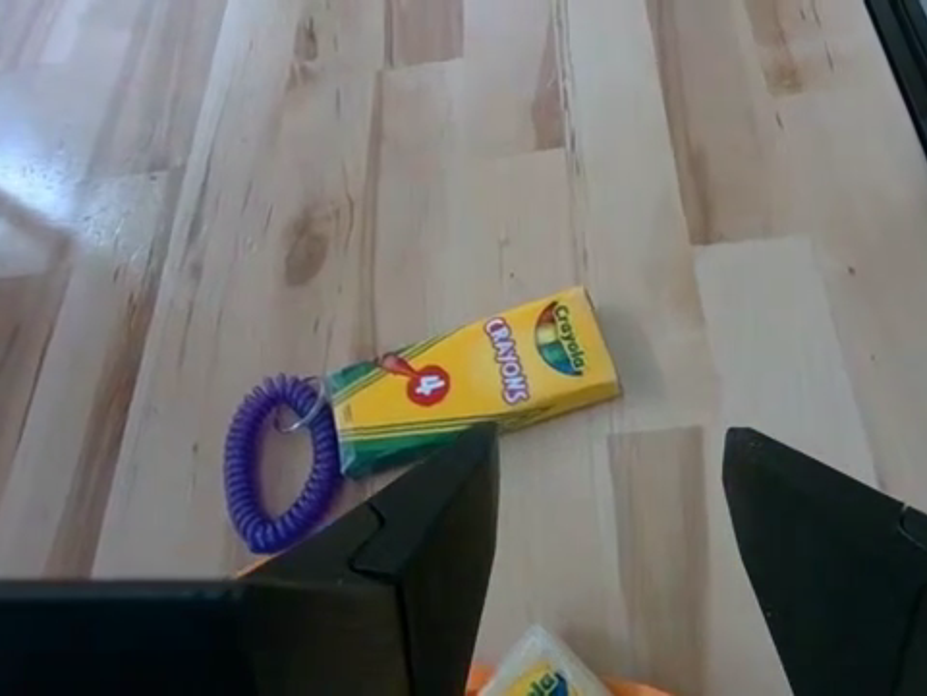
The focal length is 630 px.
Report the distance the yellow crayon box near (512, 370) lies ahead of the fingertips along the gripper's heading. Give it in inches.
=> Around 4.0 in
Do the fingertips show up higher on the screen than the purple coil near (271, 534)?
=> Yes
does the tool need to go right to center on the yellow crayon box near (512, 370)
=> No
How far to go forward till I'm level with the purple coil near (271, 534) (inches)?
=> Around 3.0 in
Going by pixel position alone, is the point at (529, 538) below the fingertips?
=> Yes
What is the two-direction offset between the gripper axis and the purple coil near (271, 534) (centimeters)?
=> 10.3 cm to the left, then 7.1 cm down
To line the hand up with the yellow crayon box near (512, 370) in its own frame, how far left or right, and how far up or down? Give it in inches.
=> 0.9 in to the left, then 0.9 in down
